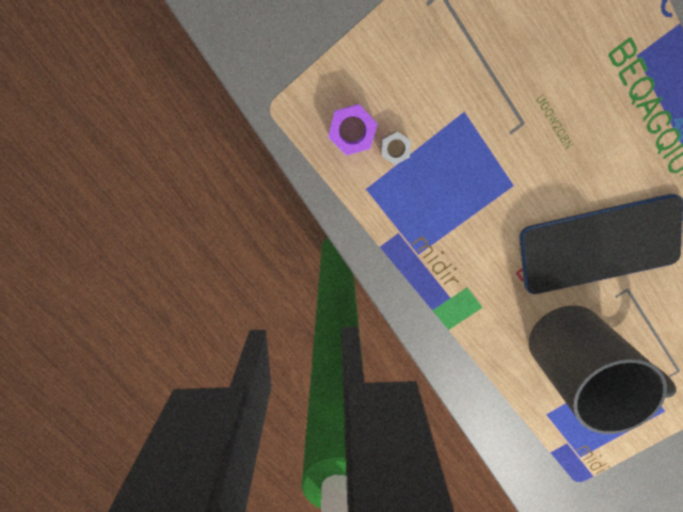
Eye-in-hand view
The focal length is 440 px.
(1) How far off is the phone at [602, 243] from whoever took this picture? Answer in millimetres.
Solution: Estimated at 441 mm.
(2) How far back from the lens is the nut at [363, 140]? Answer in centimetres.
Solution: Estimated at 38.9 cm.
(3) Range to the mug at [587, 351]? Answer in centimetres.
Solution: Somewhere near 40.7 cm.
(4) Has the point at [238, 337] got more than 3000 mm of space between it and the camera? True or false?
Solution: false
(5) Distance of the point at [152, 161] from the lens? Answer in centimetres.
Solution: About 121.9 cm.
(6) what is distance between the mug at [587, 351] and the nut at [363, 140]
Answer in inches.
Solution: I get 11.1 in.
